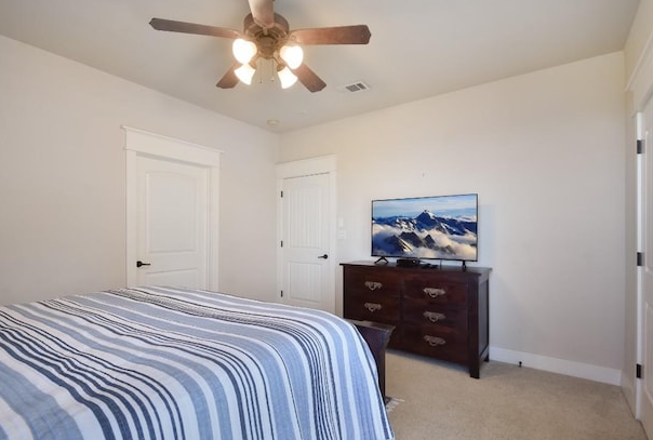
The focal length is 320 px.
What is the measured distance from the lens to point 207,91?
3190mm

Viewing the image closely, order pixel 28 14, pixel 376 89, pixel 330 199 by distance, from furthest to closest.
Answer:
pixel 330 199, pixel 376 89, pixel 28 14

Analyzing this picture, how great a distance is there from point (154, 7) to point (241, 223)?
241 centimetres

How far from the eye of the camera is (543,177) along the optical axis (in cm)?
276

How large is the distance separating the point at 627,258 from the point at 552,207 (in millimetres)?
607

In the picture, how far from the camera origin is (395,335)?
9.75 feet

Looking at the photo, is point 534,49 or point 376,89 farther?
point 376,89

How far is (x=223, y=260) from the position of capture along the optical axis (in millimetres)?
3755

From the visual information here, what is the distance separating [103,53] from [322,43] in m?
1.88

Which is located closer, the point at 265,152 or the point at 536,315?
the point at 536,315

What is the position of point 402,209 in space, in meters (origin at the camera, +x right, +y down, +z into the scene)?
(0.79, -0.11, 3.35)

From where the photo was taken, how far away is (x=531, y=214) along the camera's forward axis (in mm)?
2802

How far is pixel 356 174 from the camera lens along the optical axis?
151 inches

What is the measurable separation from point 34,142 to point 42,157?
0.12 meters

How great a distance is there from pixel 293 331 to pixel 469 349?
1987mm

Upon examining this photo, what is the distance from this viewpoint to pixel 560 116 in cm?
271

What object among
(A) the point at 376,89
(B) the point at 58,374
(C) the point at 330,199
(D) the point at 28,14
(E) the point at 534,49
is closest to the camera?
(B) the point at 58,374

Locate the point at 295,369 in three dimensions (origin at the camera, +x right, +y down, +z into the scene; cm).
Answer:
(-10, 51, 110)

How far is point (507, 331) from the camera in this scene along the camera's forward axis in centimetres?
290

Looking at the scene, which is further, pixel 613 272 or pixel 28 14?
pixel 613 272

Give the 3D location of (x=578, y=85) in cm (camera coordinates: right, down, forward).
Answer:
(206, -109, 264)

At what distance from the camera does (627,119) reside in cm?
238

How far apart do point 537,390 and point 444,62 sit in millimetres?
2625
